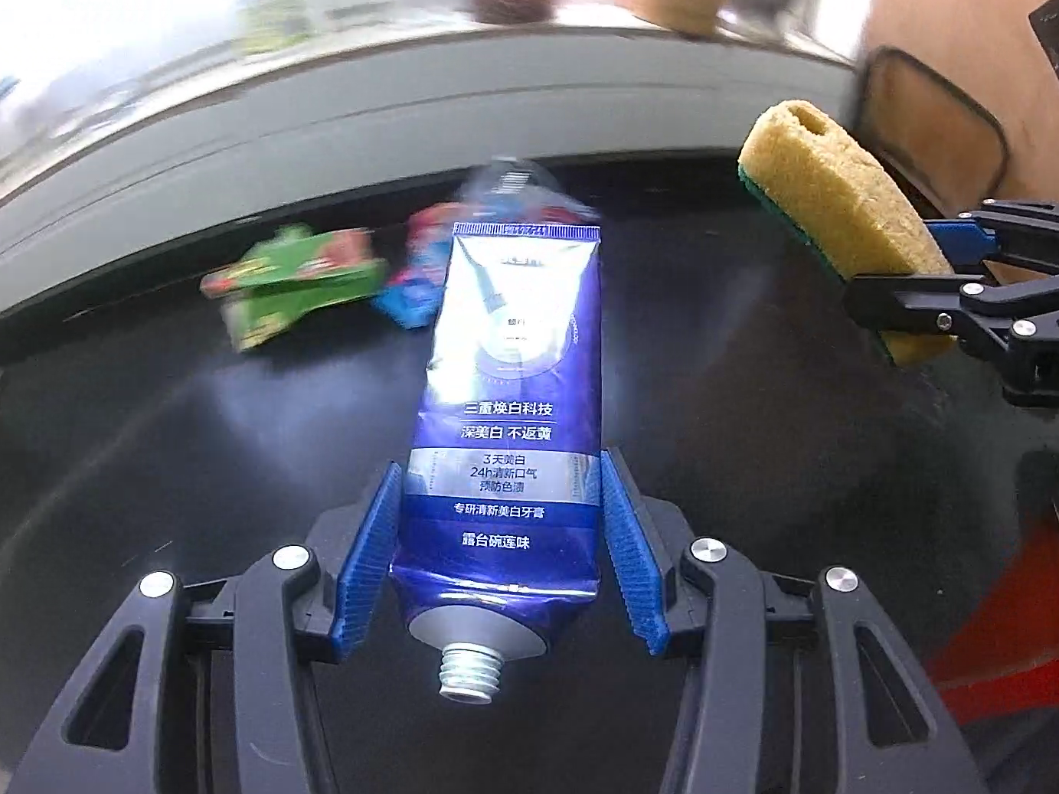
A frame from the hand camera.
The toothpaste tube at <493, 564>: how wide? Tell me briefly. A gripper closing on the toothpaste tube at <493, 564> needs an opening of about 4.8 cm.
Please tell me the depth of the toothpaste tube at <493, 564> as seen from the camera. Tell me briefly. The depth of the toothpaste tube at <493, 564> is 10.0 cm.
